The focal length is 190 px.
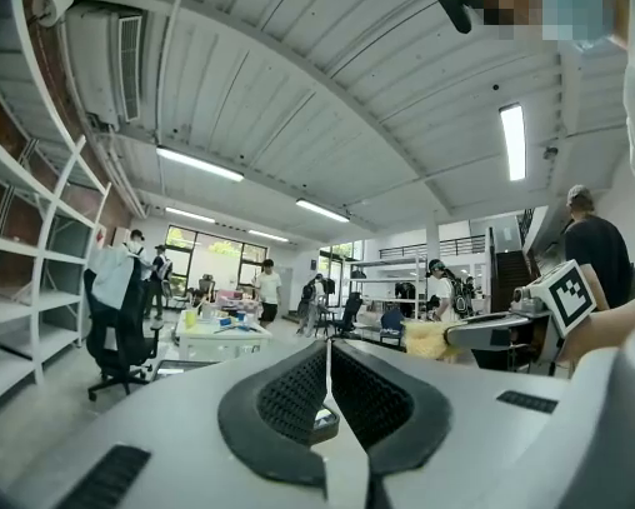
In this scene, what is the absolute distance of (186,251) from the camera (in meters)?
4.893

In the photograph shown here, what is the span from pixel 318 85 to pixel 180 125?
192.3cm

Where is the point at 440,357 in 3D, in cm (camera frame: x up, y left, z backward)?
(-12.9, -15.1, -19.1)

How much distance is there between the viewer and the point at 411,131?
1.785 metres

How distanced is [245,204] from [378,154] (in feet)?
10.255

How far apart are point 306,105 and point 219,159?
165.3 centimetres

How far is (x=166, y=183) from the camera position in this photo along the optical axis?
326.8 cm

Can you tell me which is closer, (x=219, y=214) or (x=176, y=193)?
(x=176, y=193)

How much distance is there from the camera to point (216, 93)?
4.856 ft

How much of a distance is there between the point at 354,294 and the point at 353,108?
10.801 ft

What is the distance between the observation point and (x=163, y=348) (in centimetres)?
223.5

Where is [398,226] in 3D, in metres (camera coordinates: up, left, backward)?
(0.670, -1.970, -4.341)

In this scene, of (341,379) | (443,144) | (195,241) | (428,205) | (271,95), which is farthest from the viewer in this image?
(195,241)

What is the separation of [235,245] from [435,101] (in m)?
5.721

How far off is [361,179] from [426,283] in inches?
93.82

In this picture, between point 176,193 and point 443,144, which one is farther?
point 176,193

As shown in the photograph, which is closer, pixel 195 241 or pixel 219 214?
pixel 219 214

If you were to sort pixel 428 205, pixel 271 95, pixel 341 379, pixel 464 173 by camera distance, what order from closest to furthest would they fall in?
pixel 341 379, pixel 271 95, pixel 464 173, pixel 428 205

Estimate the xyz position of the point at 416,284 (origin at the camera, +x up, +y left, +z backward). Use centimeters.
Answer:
(-55.9, -180.5, -316.3)

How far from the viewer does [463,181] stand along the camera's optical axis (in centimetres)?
244.4

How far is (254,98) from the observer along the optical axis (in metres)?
1.579

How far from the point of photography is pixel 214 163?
2.179 meters

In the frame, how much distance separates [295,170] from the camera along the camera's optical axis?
9.293 feet
